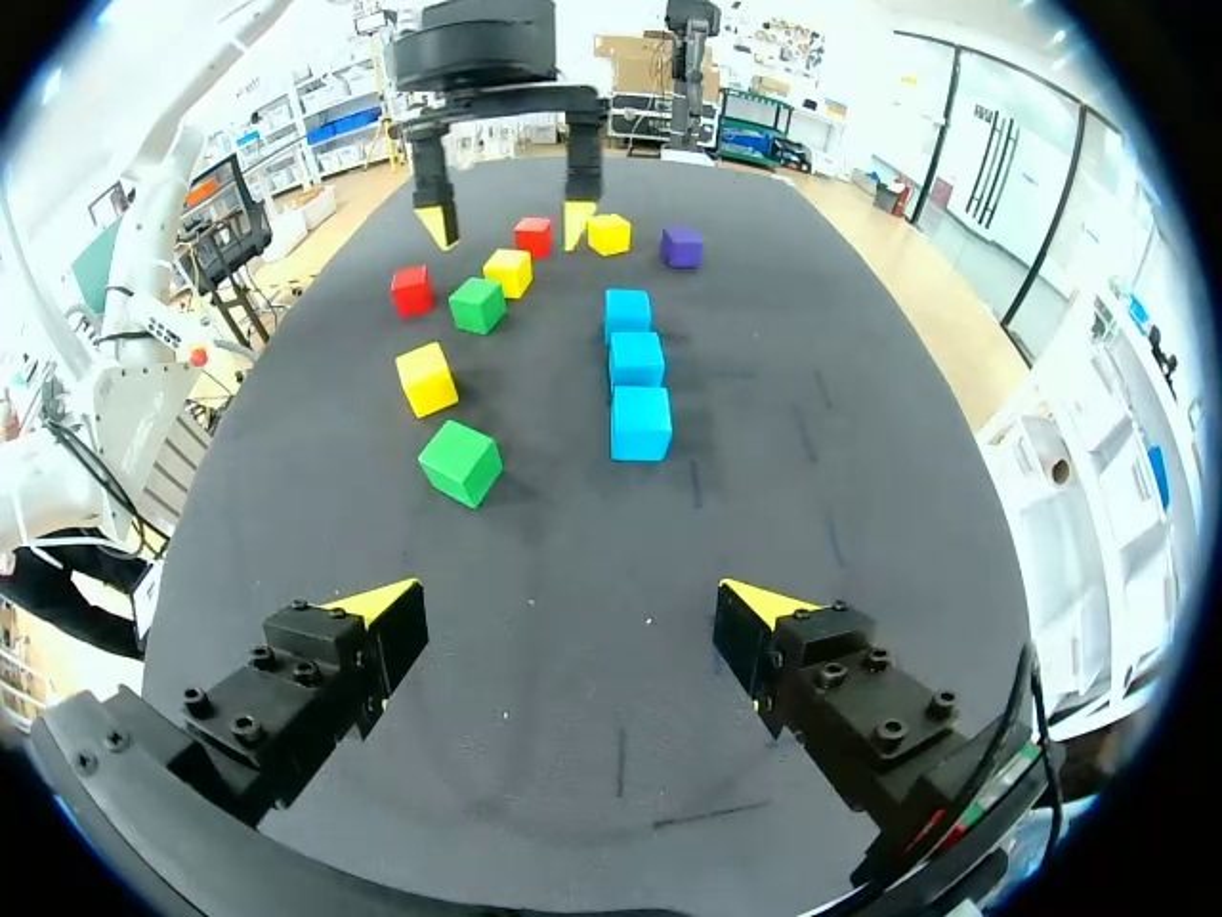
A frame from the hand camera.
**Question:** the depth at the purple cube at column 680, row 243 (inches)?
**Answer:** 12.7 in

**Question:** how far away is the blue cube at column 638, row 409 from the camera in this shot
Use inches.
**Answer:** 8.3 in

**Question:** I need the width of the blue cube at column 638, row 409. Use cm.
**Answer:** 3.1 cm

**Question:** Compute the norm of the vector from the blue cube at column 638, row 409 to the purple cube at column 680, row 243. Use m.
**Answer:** 0.206 m

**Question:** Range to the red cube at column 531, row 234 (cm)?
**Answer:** 33.3 cm

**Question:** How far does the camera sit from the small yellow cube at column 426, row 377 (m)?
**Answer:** 0.226 m

